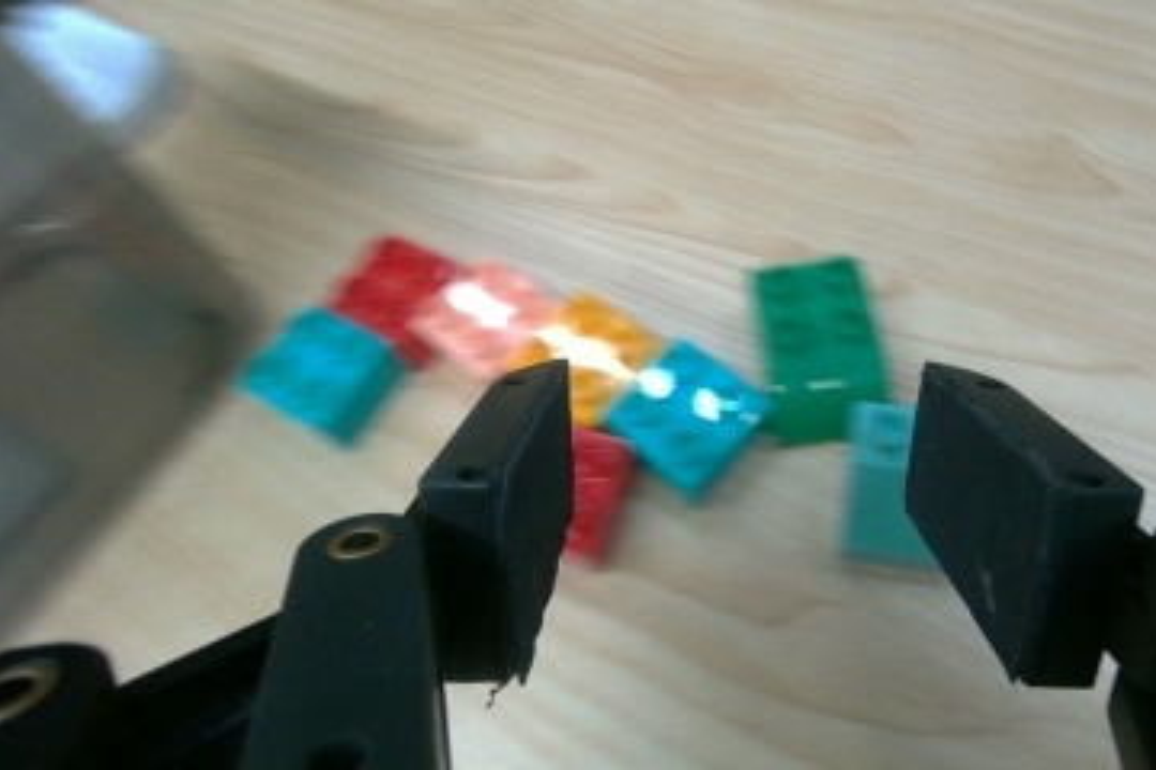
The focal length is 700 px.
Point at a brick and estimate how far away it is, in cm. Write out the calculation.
Pixel: (637, 386)
Opposite edges: (637, 375), (737, 455)
Size in the image = sqrt((737 - 637)^2 + (455 - 375)^2) = 128 px
Actual size: about 3.4 cm
Distance from the camera = focal length * actual size / size in the image = 700 * 3.4 / 128 = 18.6 cm
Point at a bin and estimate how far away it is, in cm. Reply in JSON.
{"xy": [94, 322], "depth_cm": 24.0}
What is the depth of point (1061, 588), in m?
0.072
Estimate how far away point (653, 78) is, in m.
0.266
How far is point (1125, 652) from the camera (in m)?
0.069
